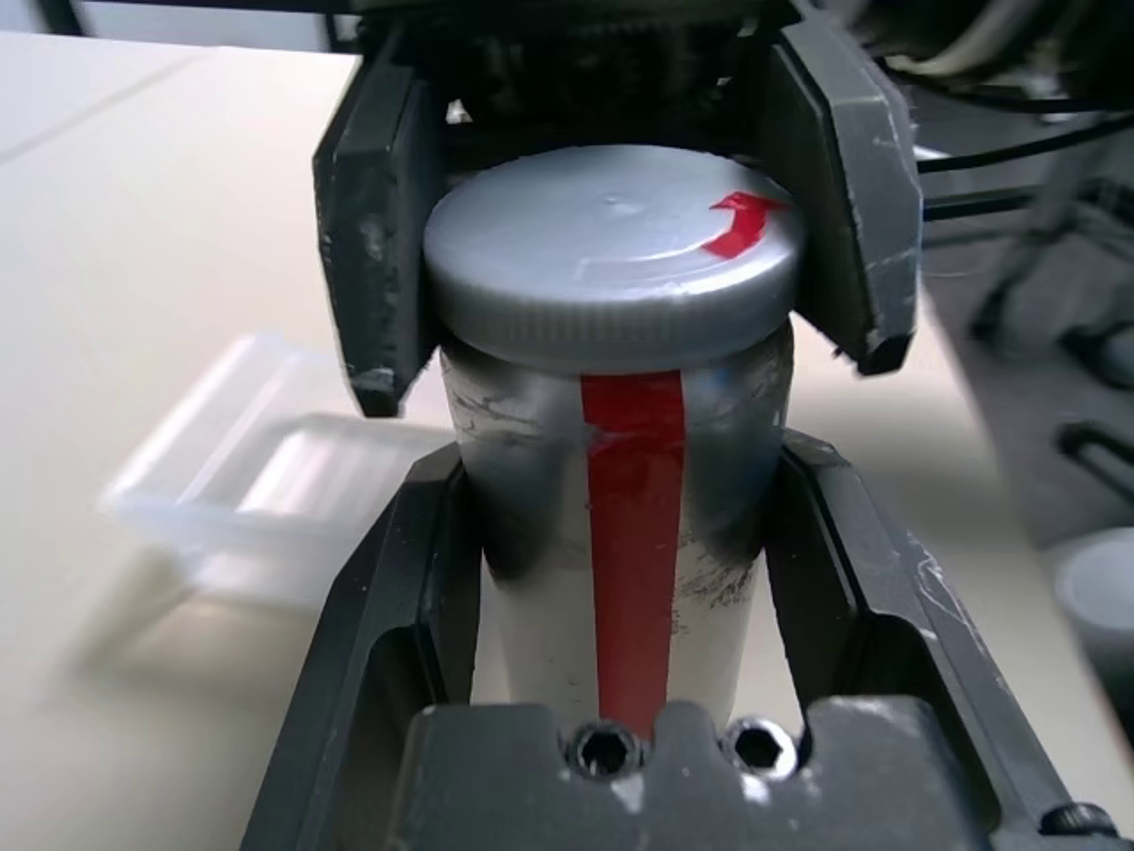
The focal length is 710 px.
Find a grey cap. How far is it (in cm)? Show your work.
Location: (612, 257)
Edge pixels: (426, 259), (798, 259)
Apparent span = 798 − 426 = 372 px
True span ≈ 4.6 cm
Distance = focal length × true span ÷ apparent span = 710 × 4.6 ÷ 372 = 8.8 cm
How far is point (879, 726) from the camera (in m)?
0.063
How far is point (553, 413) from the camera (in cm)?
8.6
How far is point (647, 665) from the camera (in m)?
0.111
